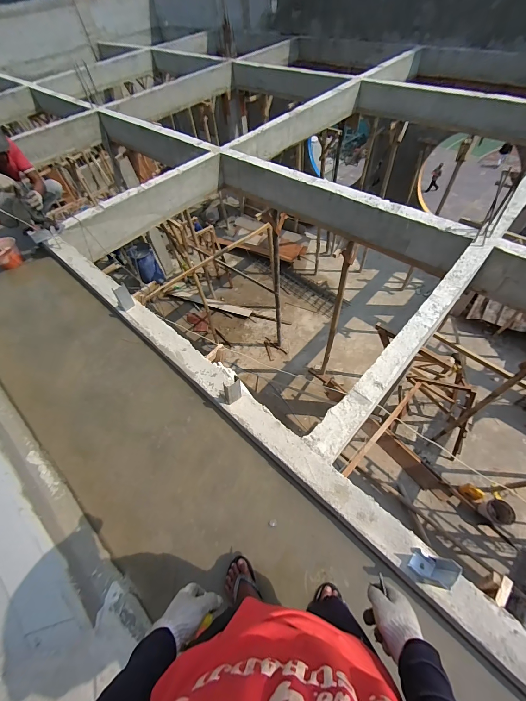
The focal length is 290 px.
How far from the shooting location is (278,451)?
1287mm

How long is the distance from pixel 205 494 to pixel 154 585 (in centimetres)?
35.4

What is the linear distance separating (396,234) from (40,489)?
2.909 metres

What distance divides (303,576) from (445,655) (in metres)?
0.503

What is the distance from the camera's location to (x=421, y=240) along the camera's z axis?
236.0 cm

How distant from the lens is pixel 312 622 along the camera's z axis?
42.5 cm

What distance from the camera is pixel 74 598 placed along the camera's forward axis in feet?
2.982

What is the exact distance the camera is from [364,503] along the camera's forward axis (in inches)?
45.52

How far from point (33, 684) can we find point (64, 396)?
1.164 metres

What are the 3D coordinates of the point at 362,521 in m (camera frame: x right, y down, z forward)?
(0.392, 0.672, 1.123)

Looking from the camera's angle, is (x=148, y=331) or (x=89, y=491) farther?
(x=148, y=331)

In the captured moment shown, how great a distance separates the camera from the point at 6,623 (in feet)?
2.196

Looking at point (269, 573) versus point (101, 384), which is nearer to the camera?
point (269, 573)

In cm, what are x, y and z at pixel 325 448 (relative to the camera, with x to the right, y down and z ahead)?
(29.7, 46.7, 136.4)

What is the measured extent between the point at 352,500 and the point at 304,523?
21.9cm

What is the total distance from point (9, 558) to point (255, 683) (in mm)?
956

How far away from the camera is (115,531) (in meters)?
1.220

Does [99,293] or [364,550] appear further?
[99,293]

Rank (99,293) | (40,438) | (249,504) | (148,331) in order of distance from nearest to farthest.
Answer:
(249,504), (40,438), (148,331), (99,293)

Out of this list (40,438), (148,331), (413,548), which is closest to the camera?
(413,548)

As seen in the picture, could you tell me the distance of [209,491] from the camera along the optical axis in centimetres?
129.6

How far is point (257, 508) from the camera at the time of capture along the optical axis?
1.234m

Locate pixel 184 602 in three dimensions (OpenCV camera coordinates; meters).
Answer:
(-0.149, 0.476, 0.541)
